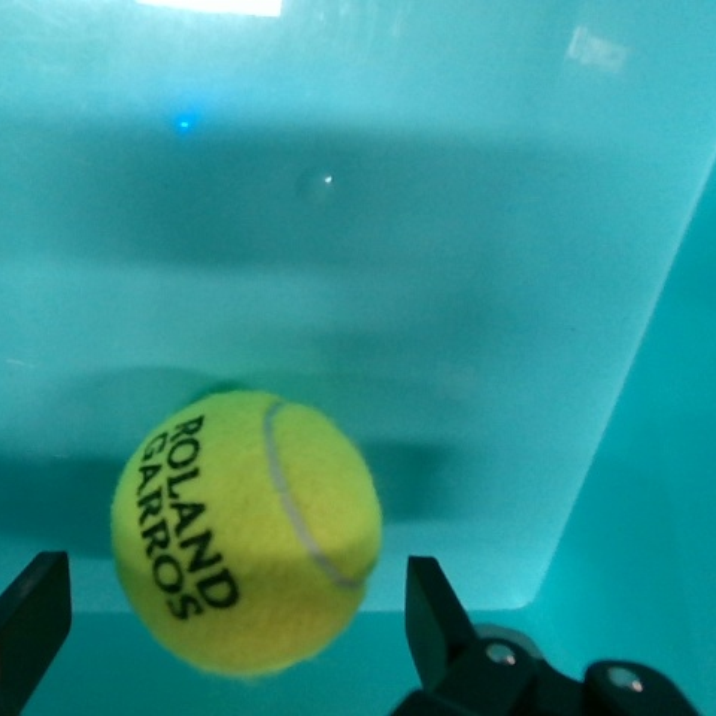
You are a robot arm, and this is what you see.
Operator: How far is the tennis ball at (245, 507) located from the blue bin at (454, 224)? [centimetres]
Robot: 9.4cm.
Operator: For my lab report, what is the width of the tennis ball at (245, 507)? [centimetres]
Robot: 6.4cm.
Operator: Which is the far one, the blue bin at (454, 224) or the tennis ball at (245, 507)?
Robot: The blue bin.
